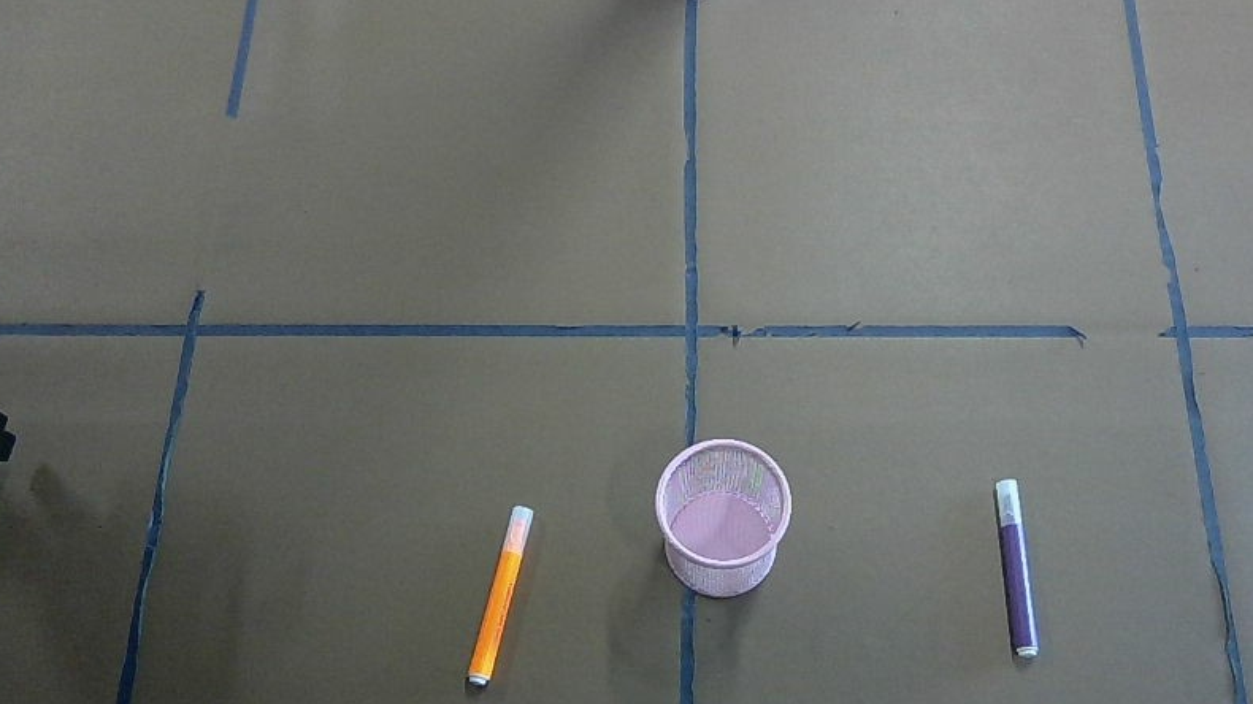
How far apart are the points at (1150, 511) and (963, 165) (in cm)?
33.7
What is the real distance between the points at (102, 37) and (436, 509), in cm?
55.7
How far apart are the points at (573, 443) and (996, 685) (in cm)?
36.5
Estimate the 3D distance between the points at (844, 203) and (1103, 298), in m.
0.228
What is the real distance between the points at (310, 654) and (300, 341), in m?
0.256
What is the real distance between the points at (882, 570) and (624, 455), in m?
0.216
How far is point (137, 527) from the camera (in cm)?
83.2
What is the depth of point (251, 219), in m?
0.933
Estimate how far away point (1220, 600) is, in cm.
82.3
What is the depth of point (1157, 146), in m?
0.969
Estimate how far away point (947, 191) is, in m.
0.950
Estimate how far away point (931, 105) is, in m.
0.981
